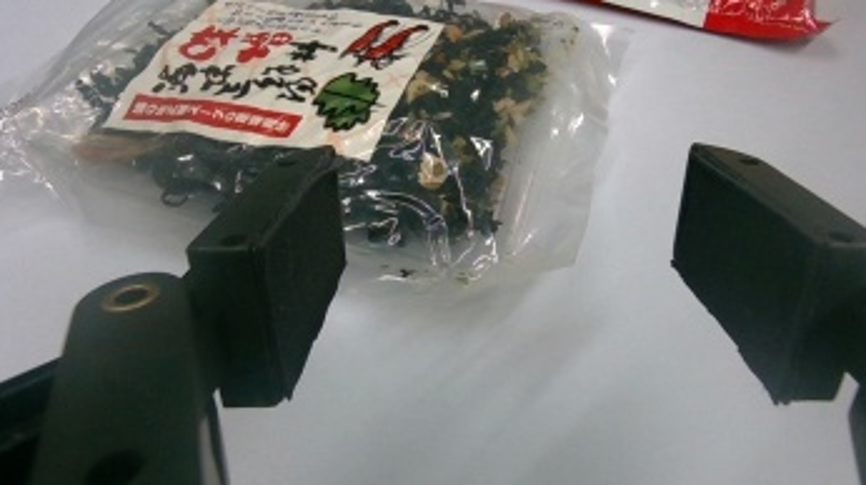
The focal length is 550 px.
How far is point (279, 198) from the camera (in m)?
0.086
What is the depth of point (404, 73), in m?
0.226
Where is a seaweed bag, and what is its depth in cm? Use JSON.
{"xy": [324, 106], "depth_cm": 21.3}
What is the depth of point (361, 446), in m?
0.161
